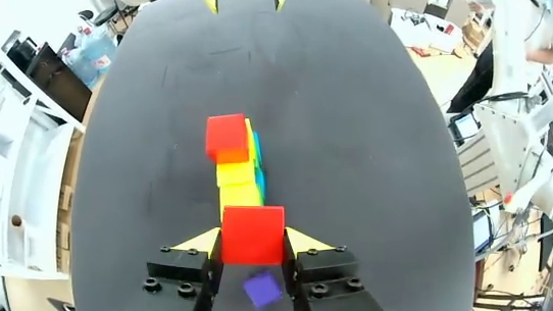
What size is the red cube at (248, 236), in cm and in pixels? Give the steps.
Physical size ≈ 3.1 cm
Opposite edges: (221, 236), (284, 236)
Size in pixels = 284 − 221 = 63 px
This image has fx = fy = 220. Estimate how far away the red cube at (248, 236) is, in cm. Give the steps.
Depth = focal length × physical size / size in pixels = 220 × 3.1 / 63 = 10.8 cm
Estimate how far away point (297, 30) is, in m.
0.38
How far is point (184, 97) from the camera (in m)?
0.34
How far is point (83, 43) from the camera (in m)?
1.27
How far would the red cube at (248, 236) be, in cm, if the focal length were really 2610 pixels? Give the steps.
Depth = focal length × physical size / size in pixels = 2610 × 3.1 / 63 = 128.4 cm
